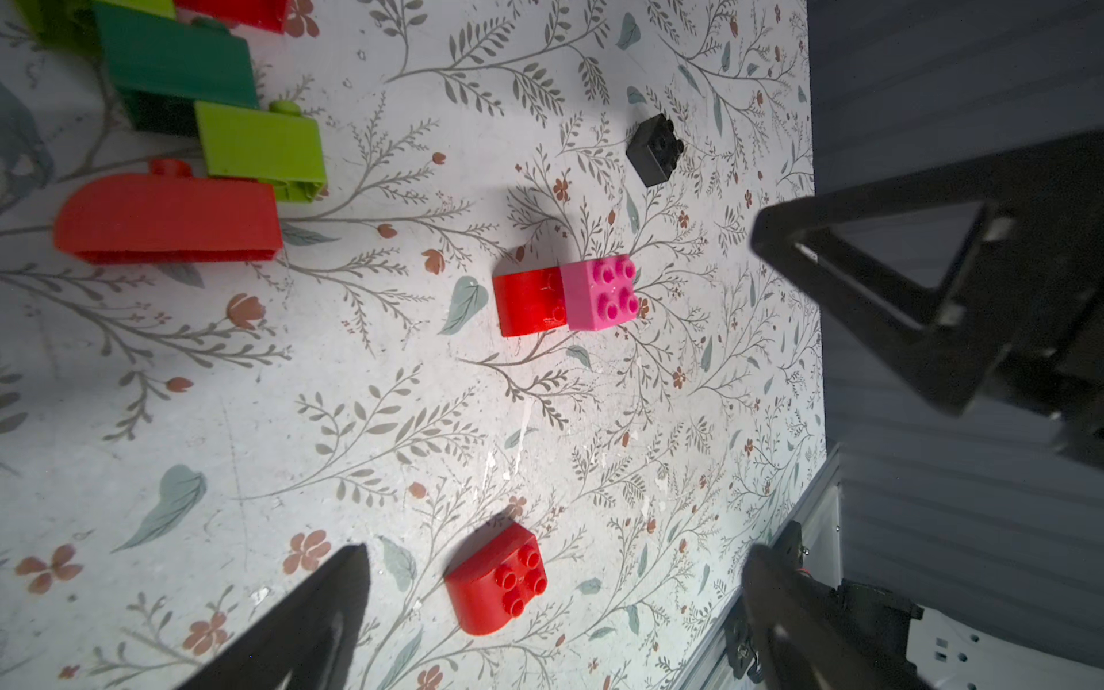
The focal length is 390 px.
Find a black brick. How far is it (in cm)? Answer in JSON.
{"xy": [656, 149], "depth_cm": 27.2}
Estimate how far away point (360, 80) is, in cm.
16.6
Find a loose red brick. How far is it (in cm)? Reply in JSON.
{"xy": [496, 580], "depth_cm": 19.8}
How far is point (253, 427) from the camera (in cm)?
14.7
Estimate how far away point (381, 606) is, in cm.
18.0
